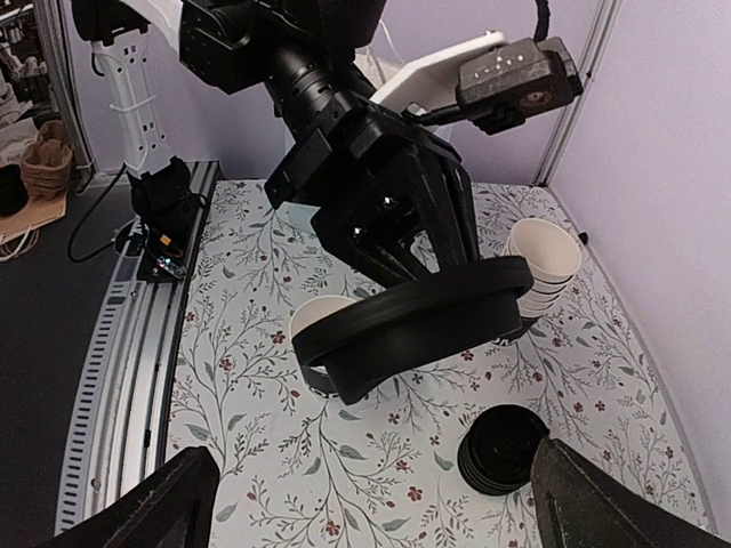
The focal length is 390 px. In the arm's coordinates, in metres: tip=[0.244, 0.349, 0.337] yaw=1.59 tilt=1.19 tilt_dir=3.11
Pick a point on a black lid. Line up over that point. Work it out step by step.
Black lid: at (496, 456)
Where the gripper would land: (330, 539)
Offset right in the image ≈ 0.162 m
Offset up in the image ≈ 0.074 m
Image right, in the arm's axes = (cos(yaw), sin(yaw)) = (cos(1.59), sin(1.59)) = (-0.019, 1.000)
Image up, in the arm's axes = (-sin(yaw), cos(yaw)) = (-1.000, -0.019)
Move = offset right × image right + offset up × image up = 0.162 × (-0.019, 1.000) + 0.074 × (-1.000, -0.019) = (-0.077, 0.161) m
Goal = tip + move = (0.244, 0.349) + (-0.077, 0.161) = (0.167, 0.510) m
Distance to move = √((-0.077)² + 0.161²) = 0.178 m
Already lined up (within 0.02 m)? 0.178 ≥ 0.02, so no
